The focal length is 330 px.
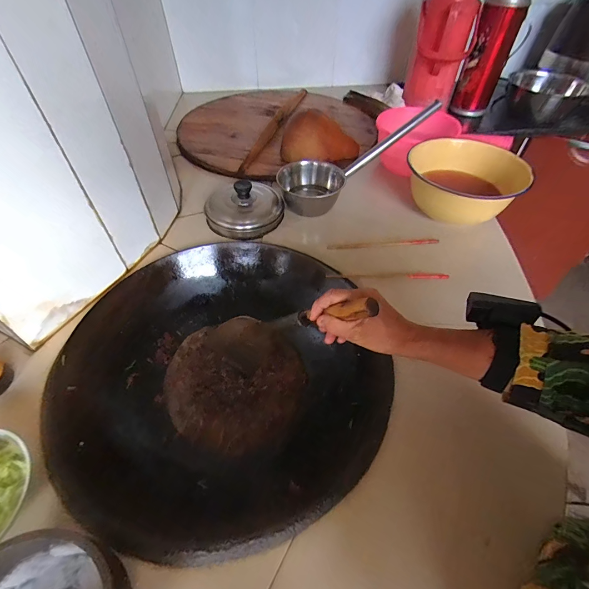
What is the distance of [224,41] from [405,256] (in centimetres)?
115.3

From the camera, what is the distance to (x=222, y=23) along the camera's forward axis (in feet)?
3.89

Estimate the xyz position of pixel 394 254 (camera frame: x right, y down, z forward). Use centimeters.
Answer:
(21.0, -8.4, 68.3)

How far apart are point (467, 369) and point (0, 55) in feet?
2.08

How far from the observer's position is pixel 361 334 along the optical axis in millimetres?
378

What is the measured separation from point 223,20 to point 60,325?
1224 millimetres

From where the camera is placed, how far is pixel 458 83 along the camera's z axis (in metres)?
1.13

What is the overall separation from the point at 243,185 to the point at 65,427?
54.0 cm

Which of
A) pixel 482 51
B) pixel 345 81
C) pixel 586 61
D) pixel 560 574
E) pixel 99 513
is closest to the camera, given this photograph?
pixel 560 574

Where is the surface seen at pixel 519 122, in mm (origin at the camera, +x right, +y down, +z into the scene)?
(837, -639, 1211)

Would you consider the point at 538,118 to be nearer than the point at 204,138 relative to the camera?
No

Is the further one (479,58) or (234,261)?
(479,58)

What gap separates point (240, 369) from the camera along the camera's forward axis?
2.002 ft

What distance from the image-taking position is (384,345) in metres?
0.38

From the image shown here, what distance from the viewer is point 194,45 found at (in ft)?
4.06

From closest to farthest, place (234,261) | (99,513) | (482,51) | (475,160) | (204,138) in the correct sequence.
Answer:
1. (99,513)
2. (234,261)
3. (475,160)
4. (204,138)
5. (482,51)

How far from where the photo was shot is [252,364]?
0.61 metres

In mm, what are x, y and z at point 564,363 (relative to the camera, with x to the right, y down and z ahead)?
(259, 66, 313)

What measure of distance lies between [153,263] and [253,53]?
1099 mm

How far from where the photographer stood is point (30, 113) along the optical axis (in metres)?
0.41

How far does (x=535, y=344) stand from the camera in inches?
13.07

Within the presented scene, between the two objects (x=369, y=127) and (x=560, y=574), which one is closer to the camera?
(x=560, y=574)

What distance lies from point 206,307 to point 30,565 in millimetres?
437
